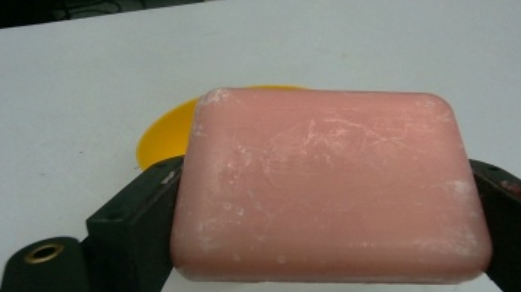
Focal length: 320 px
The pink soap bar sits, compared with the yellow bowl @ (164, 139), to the right in the photo.
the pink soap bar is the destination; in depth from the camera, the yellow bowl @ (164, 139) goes closer
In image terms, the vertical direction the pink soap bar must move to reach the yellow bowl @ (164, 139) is up.
